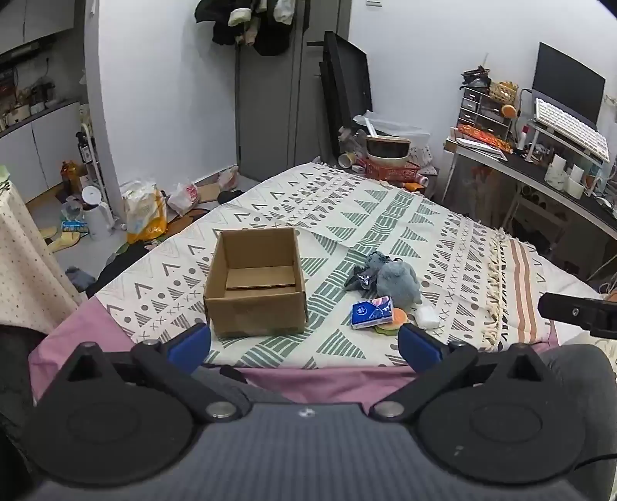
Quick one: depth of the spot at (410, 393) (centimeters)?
6.4cm
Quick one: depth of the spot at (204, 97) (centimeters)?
145.1cm
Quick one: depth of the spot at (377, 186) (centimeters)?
90.7cm
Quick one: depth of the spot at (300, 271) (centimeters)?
45.7cm
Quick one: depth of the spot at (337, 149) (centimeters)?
111.4cm
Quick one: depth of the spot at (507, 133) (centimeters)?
83.3cm
